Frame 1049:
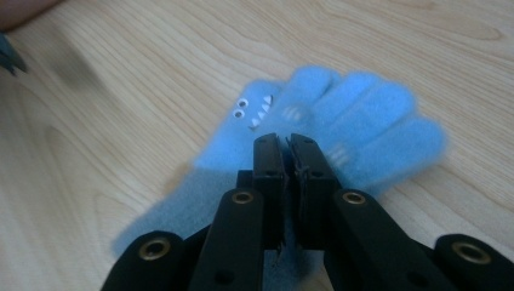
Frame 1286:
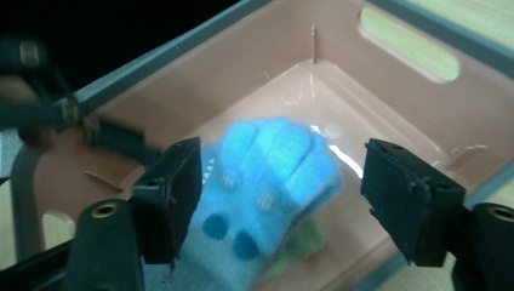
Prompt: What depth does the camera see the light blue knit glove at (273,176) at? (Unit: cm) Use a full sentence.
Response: The light blue knit glove at (273,176) is at a depth of 14.4 cm.

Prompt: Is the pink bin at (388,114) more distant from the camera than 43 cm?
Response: no

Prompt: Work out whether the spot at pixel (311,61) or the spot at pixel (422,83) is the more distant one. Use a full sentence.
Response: Of the spot at pixel (311,61) and the spot at pixel (422,83), the one with the larger depth is the spot at pixel (311,61).

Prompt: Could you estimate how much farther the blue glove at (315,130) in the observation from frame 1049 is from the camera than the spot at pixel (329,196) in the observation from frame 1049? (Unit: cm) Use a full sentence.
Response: The blue glove at (315,130) in the observation from frame 1049 is farther from the camera than the spot at pixel (329,196) in the observation from frame 1049 by 3.5 cm.

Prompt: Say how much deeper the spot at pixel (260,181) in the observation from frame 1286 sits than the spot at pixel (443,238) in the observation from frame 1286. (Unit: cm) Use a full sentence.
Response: The range offset of the spot at pixel (260,181) in the observation from frame 1286 beyond the spot at pixel (443,238) in the observation from frame 1286 is 7.6 cm.

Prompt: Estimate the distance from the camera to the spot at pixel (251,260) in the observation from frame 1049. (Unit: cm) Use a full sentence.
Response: The spot at pixel (251,260) in the observation from frame 1049 appears at a camera distance of 5.1 cm.

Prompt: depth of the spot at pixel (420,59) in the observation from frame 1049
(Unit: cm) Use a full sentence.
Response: The camera sees the spot at pixel (420,59) in the observation from frame 1049 at a depth of 15.2 cm.

